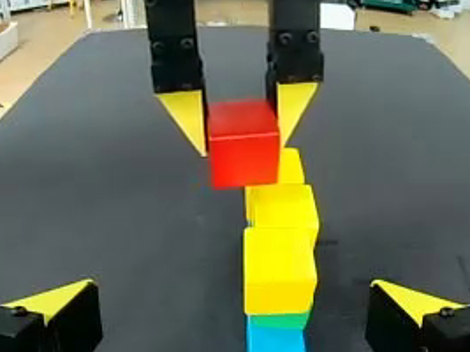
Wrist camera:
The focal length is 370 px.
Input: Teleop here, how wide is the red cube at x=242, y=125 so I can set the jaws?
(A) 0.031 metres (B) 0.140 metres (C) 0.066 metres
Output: A
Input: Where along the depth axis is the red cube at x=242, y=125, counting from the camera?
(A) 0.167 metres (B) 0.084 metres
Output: A
